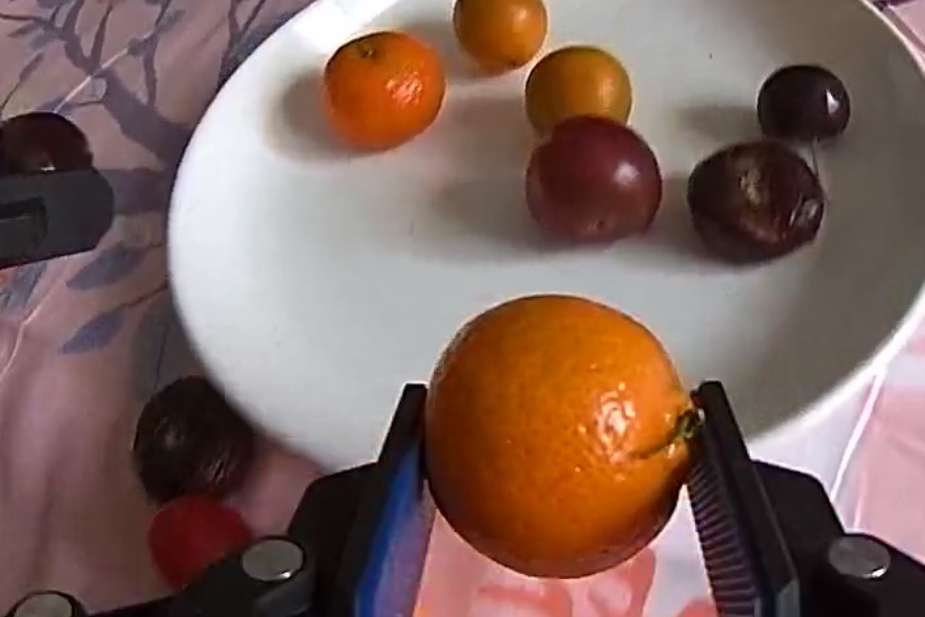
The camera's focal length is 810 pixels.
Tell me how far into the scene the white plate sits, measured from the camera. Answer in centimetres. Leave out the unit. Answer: 25.6
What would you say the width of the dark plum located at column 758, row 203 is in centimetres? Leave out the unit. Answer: 3.9
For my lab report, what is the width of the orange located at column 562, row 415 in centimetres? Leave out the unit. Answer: 3.6
